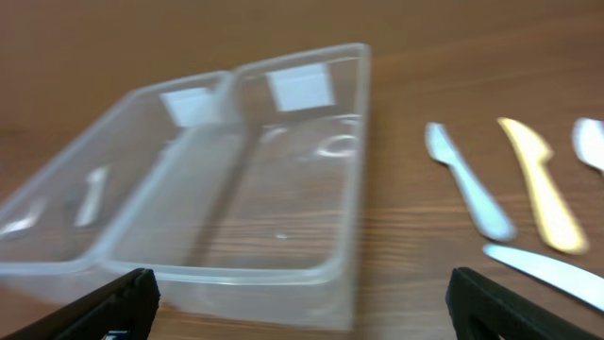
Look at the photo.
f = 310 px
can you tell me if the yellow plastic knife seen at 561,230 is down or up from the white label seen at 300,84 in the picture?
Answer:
down
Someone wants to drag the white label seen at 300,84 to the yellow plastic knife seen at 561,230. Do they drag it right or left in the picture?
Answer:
right
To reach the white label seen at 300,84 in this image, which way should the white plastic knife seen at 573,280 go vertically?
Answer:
up
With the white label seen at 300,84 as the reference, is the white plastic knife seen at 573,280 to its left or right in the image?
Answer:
right
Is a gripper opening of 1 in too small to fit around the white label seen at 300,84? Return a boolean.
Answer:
true
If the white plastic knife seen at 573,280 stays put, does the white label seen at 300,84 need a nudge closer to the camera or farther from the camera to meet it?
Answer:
closer
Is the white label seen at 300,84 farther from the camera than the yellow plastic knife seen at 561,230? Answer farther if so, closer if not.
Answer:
farther
